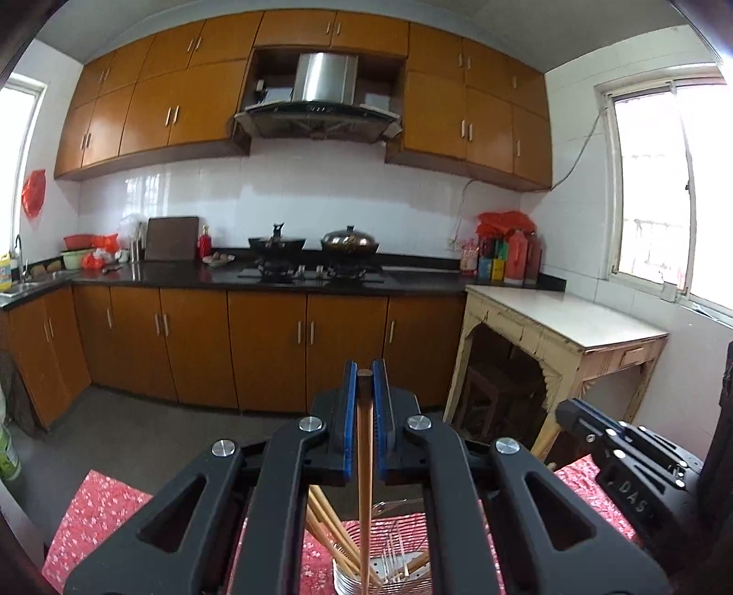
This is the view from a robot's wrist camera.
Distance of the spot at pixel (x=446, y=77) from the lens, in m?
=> 1.24 m.
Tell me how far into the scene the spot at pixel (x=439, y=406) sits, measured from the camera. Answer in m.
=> 1.55 m.
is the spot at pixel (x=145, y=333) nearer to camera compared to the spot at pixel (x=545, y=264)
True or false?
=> True.
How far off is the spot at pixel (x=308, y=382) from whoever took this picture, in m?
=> 1.35 m.
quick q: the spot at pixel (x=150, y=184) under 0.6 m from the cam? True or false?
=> False.
